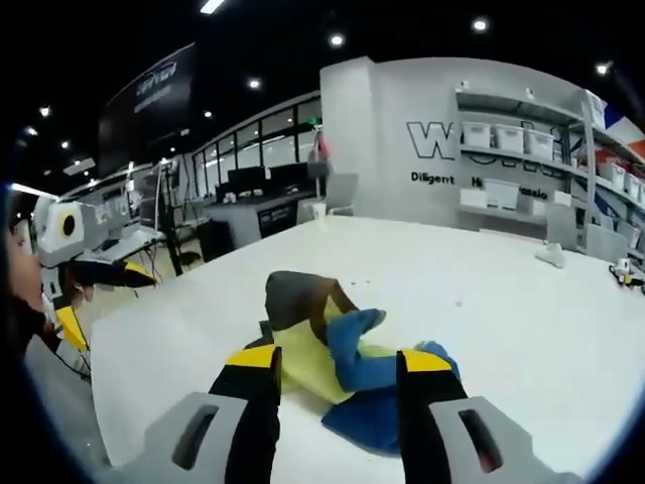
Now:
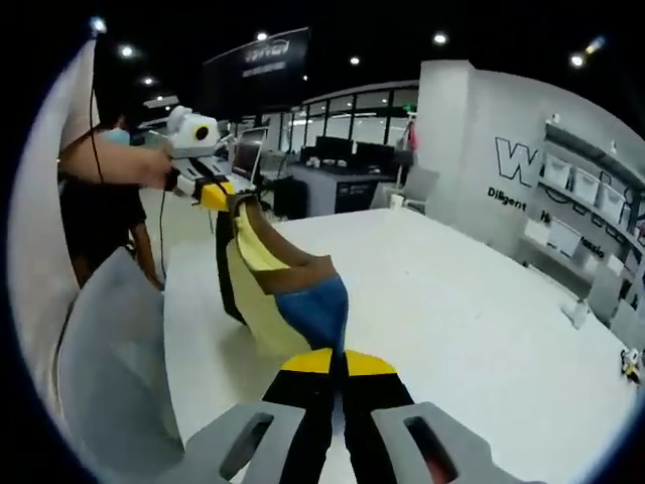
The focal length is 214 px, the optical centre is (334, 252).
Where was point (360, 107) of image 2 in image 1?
[266, 133]
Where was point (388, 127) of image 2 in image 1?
[297, 145]
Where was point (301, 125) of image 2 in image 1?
[214, 165]
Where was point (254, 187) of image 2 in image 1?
[161, 234]
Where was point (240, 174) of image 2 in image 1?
[146, 225]
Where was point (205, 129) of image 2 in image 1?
moved
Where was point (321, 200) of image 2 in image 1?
[246, 234]
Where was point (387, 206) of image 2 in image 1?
[312, 218]
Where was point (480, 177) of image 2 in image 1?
[400, 166]
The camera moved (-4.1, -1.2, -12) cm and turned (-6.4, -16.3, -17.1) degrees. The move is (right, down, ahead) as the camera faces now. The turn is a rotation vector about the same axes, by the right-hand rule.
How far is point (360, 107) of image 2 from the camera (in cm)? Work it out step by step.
Same point in image 1: (266, 133)
Lens distortion: too large to triangulate
Depth ≈ 368.8 cm
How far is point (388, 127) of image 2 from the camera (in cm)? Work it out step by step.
Same point in image 1: (297, 145)
Lens distortion: too large to triangulate
Depth ≈ 332.8 cm
